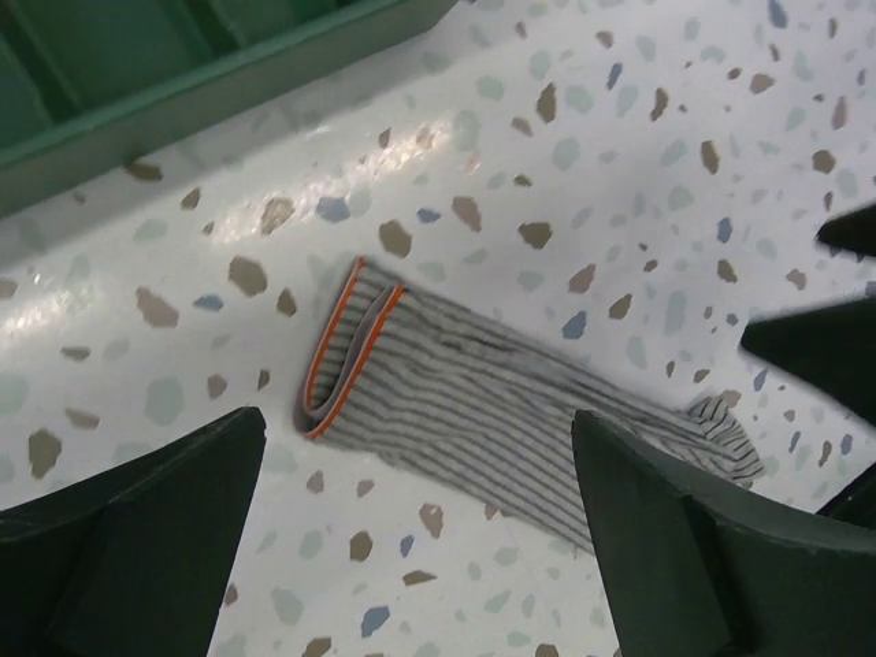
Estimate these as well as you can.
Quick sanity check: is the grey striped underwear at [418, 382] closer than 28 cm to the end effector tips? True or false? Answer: True.
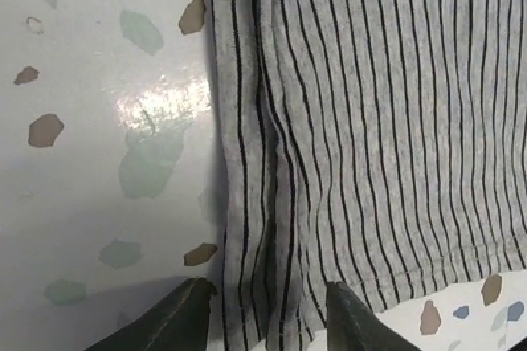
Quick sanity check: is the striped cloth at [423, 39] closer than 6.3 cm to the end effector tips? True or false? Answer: False.
